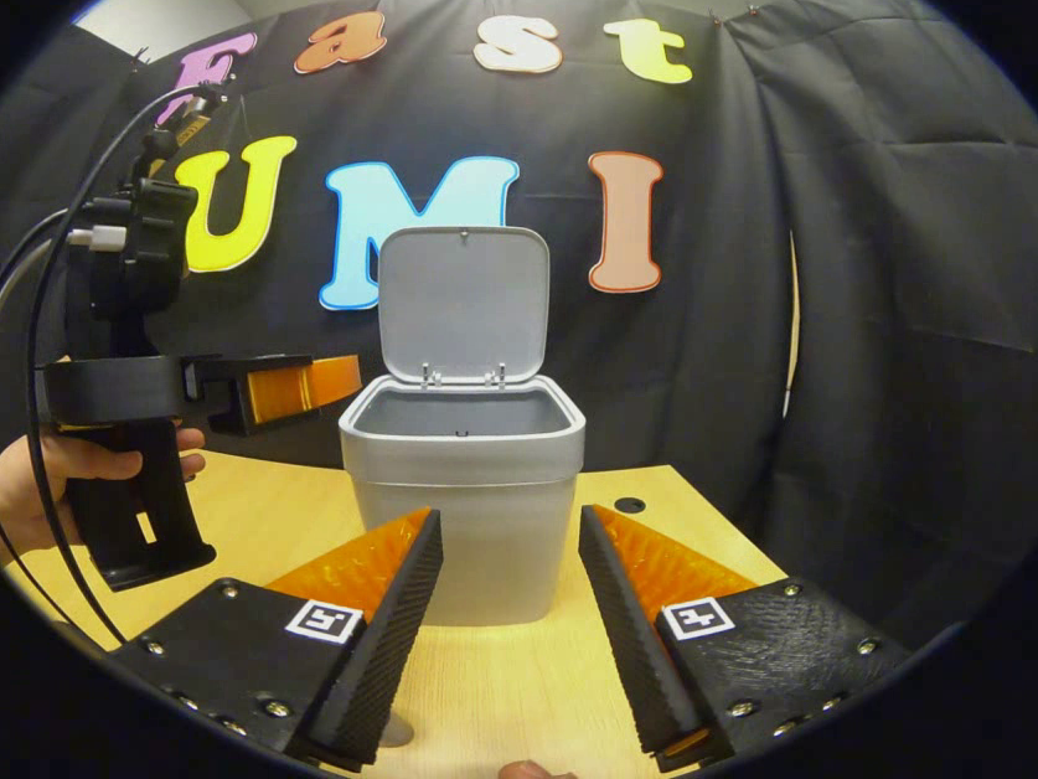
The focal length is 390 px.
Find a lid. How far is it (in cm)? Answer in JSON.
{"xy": [464, 274], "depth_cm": 42.8}
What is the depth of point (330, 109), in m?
0.583
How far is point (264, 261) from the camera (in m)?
0.616
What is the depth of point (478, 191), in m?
0.622
